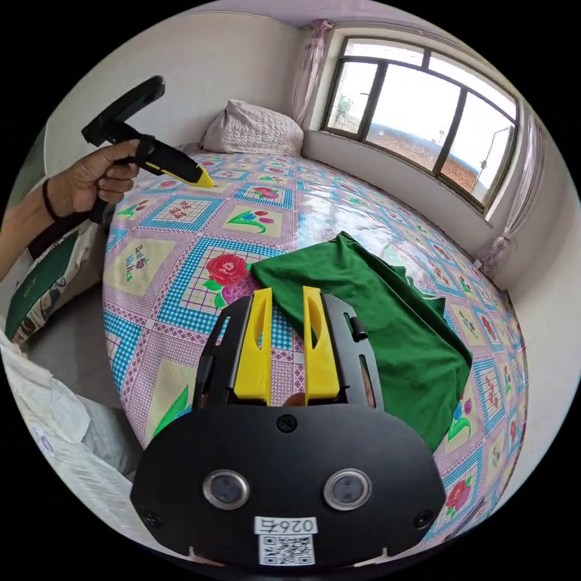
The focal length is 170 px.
Measure how far the surface at (440, 259) and the surface at (417, 318) are from each other.
[A] 0.80 m
[B] 0.45 m
A
Measure how far the surface at (164, 375) and the surface at (356, 194) are from each other.
[A] 0.90 m
[B] 1.58 m
B
Measure how far the surface at (383, 196) and the surface at (276, 290) are from each other.
[A] 3.80 m
[B] 0.86 m
[C] 1.81 m
C
Let me know the depth of the surface at (342, 181).
[A] 2.44 m
[B] 1.45 m
B
Camera distance of the surface at (440, 259)?
[A] 0.48 m
[B] 0.27 m
[C] 0.85 m
[D] 1.50 m
C
What distance separates the surface at (164, 375) from the camera?
[A] 0.38 m
[B] 0.60 m
[C] 0.24 m
[D] 0.97 m
C
